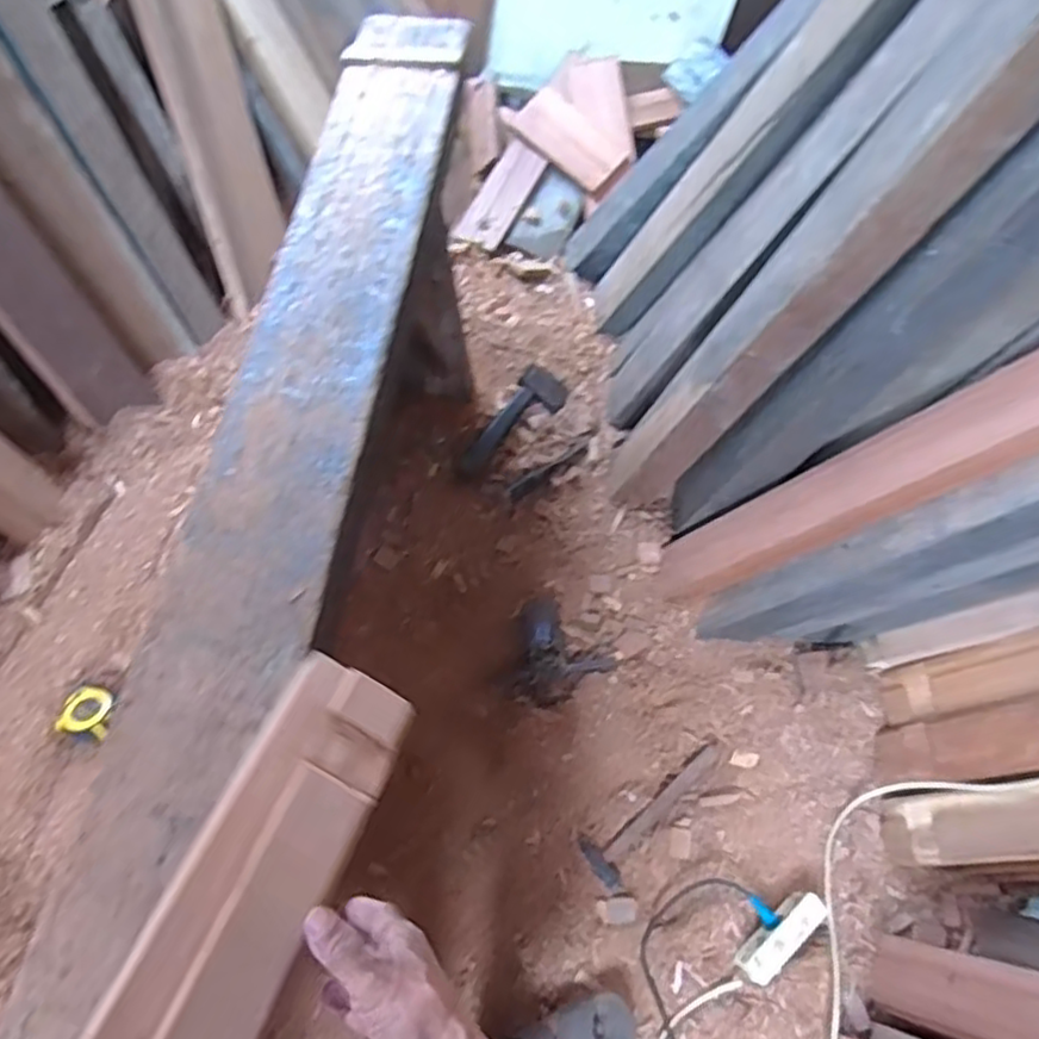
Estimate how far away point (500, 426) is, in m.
1.59
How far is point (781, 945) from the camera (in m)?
1.18
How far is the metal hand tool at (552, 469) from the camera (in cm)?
158.3
